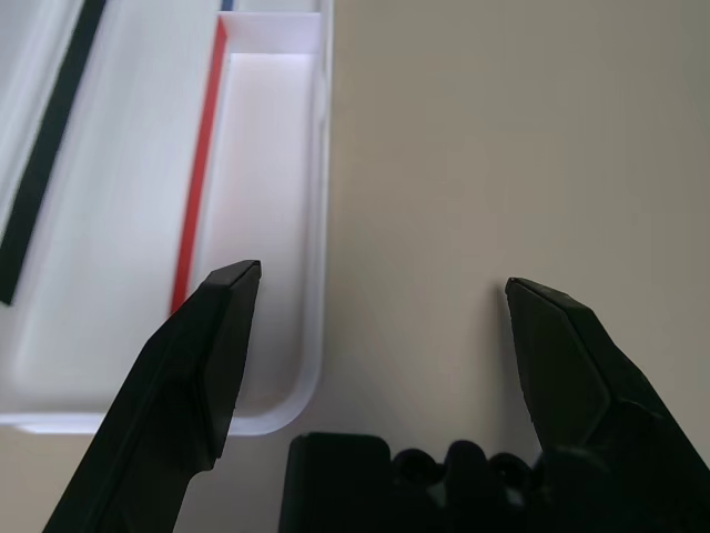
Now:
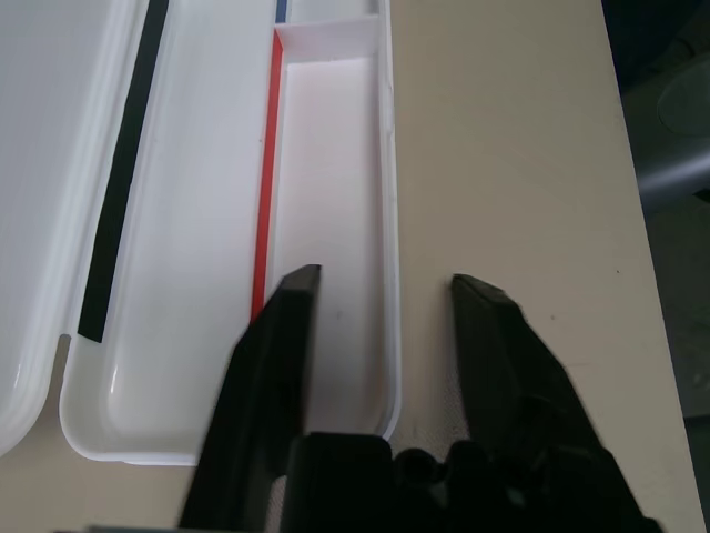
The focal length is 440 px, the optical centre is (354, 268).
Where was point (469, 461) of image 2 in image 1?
on the gripper
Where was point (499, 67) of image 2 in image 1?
[665, 215]
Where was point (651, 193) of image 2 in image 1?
out of view
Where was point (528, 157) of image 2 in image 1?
[663, 326]
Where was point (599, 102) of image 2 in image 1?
out of view
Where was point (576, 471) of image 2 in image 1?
on the gripper
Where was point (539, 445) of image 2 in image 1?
on the gripper
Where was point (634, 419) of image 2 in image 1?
out of view
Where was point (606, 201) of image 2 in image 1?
out of view
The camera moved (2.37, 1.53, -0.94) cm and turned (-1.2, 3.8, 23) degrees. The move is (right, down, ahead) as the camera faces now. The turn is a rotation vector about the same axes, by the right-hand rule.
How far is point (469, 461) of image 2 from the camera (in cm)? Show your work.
In image 1: it moves with the camera, so can't triangulate
Depth by eye ≈ 6.1 cm
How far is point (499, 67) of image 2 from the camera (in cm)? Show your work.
In image 1: (665, 215)
Lens distortion: small
With the camera's turn undone = (665, 215) rotated by (1.2, -3.8, -23) degrees = (581, 100)
Disparity in x = 581 − 499 = 82 px
Pixels from centre = 581 − 354 = 227 px
Depth = (focal length × move right − pixels from centre × move ahead) ÷ disparity = (440 × 2.37 − 227 × (-0.94)) ÷ 82 = (1042.8 − (-213.38)) ÷ 82 = 1256.18 ÷ 82 = 15.3 cm
